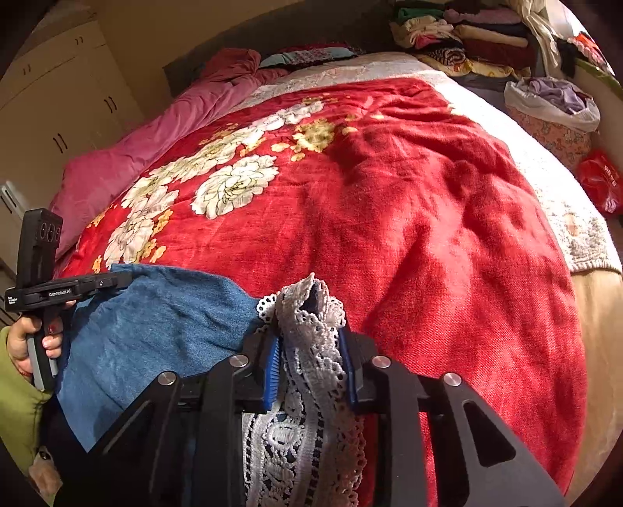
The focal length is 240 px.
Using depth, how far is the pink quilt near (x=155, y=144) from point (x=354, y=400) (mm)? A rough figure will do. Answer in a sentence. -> That's roughly 849 mm.
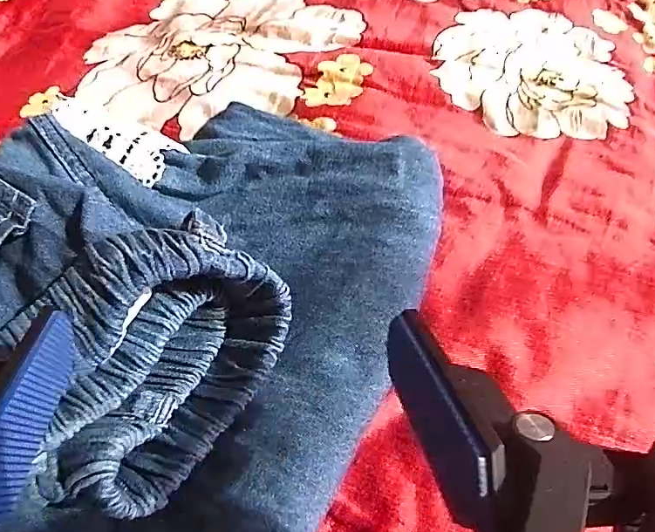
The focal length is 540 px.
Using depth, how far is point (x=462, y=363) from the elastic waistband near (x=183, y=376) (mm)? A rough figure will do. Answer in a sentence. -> That's roughly 87 mm.
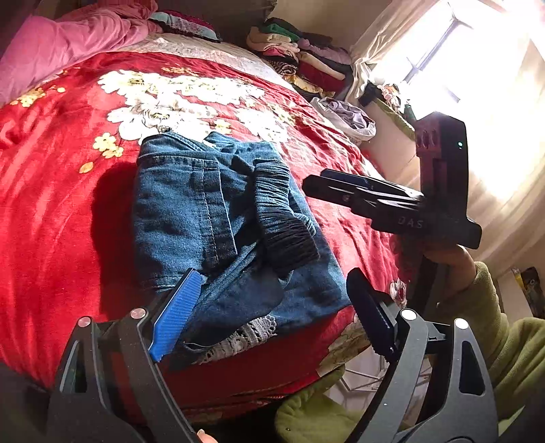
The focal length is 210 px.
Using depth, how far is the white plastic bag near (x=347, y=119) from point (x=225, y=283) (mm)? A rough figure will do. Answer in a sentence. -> That's roughly 1714 mm.
